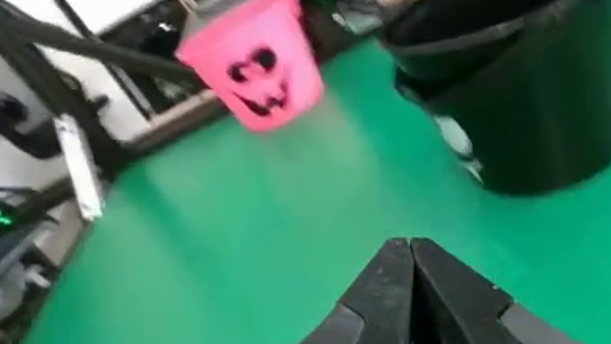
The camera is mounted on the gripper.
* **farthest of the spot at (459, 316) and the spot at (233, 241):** The spot at (233, 241).
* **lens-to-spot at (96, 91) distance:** 341.1 centimeters.
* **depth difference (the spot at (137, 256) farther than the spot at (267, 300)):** 16.7 centimeters.
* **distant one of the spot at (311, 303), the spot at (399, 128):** The spot at (399, 128).
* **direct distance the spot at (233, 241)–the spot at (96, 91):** 326.3 centimeters.
